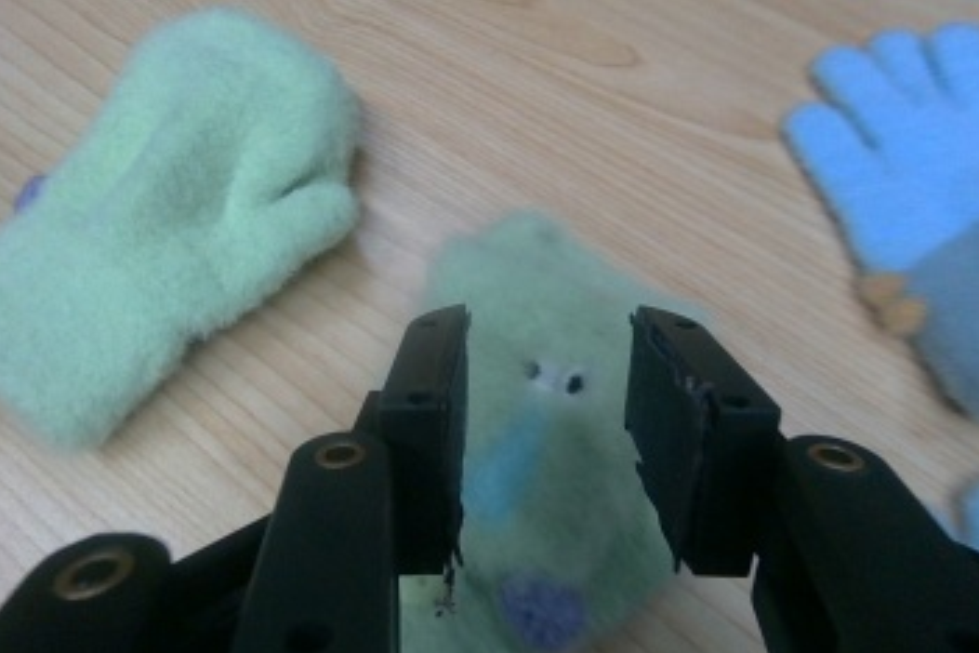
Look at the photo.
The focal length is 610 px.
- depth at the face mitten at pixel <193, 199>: 6 inches
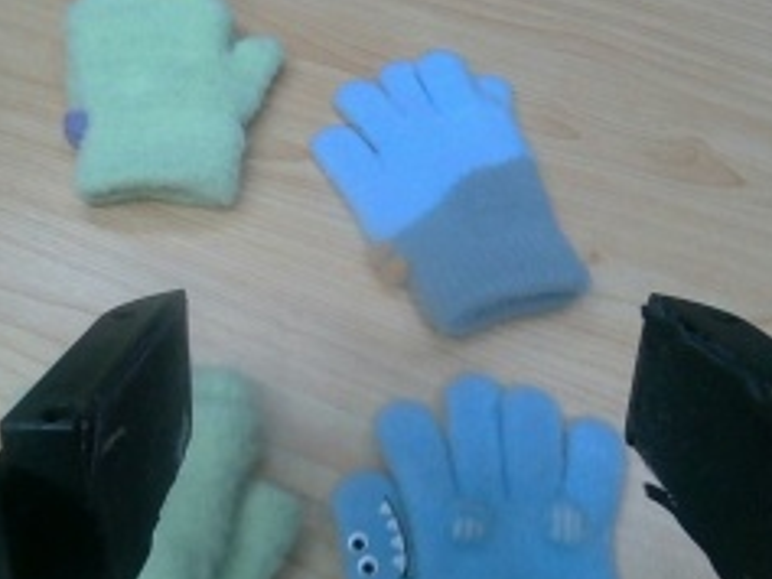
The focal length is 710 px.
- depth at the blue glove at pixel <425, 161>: 11 inches
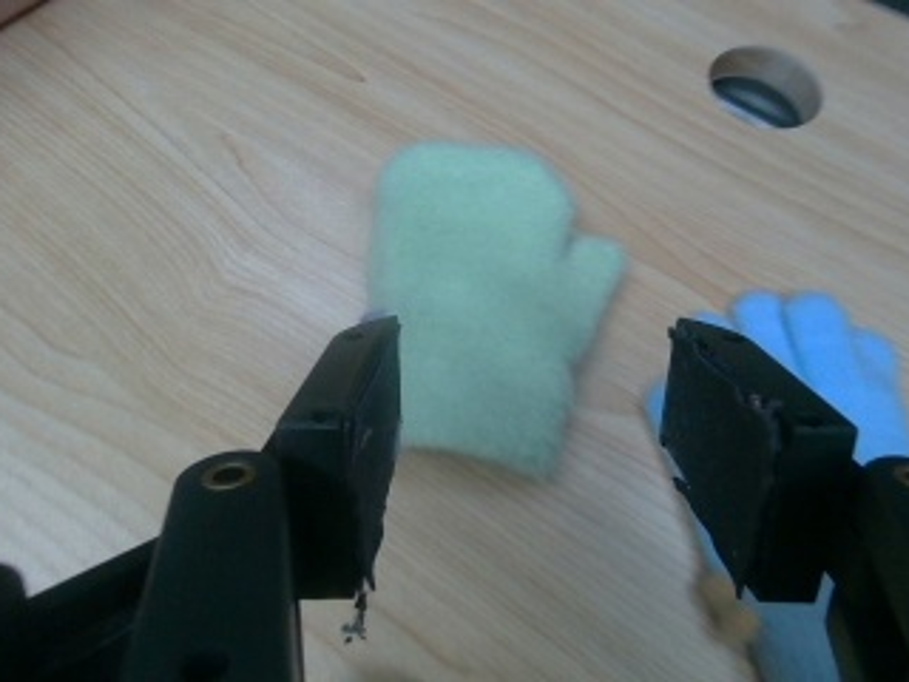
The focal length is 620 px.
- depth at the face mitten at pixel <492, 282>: 8 inches
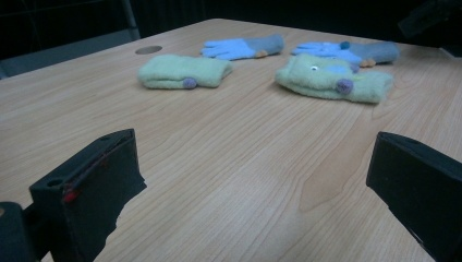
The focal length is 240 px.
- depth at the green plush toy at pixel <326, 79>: 10 inches
